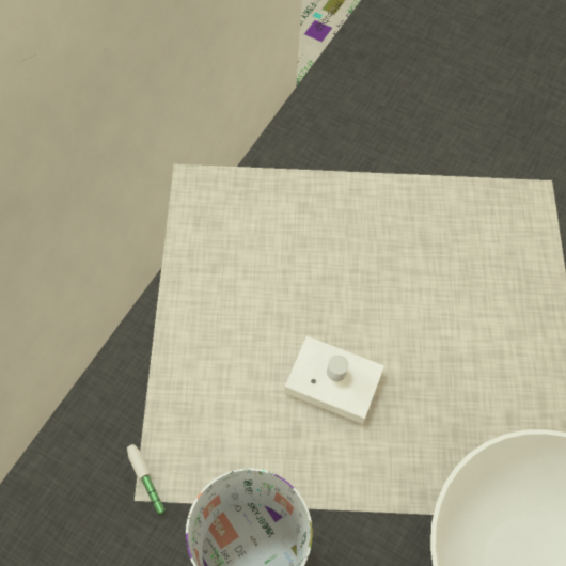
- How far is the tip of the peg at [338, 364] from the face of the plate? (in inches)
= 0.6
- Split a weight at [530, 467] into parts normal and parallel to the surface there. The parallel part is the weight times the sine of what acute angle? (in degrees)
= 53
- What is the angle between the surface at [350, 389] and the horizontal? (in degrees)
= 0
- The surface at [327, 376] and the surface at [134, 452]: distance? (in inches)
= 6.1
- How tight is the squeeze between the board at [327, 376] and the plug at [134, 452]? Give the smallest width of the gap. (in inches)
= 4.6
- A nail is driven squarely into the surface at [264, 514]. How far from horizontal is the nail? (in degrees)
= 90
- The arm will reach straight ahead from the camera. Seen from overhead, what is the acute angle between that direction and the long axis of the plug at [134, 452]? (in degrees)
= 33
